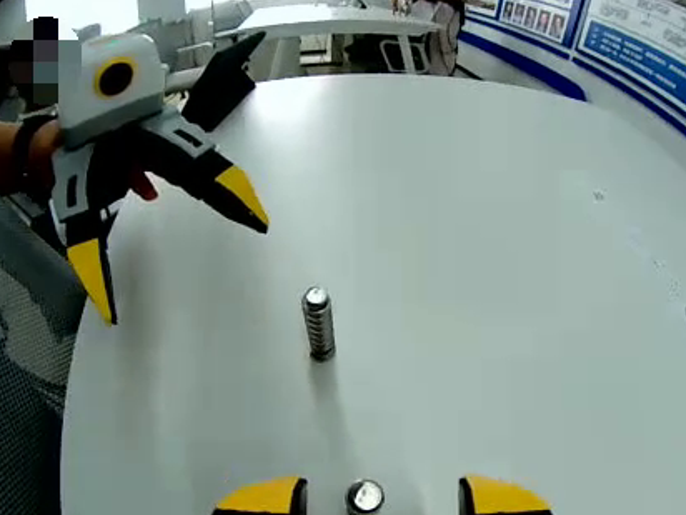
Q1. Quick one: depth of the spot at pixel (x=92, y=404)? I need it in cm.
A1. Roughly 18.8 cm.

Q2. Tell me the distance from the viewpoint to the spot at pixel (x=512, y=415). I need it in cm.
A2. Depth: 18.3 cm.

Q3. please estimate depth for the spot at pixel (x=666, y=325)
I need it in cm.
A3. The spot at pixel (x=666, y=325) sits about 22.8 cm away.

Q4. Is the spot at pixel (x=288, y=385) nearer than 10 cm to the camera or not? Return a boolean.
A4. False

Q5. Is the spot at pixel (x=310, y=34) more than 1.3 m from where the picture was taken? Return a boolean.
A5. True

